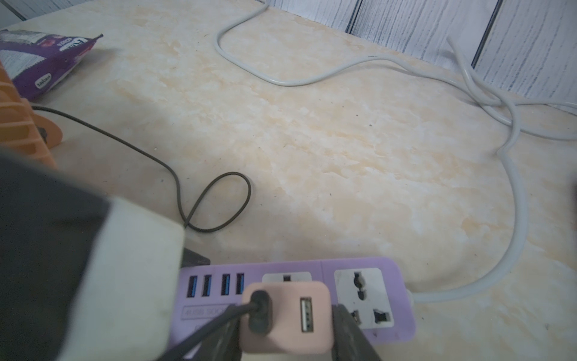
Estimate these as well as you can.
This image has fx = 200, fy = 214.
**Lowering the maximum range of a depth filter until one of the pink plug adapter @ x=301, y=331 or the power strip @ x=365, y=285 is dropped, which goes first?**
the power strip

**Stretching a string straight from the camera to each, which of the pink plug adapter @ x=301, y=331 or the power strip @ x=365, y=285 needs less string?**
the pink plug adapter

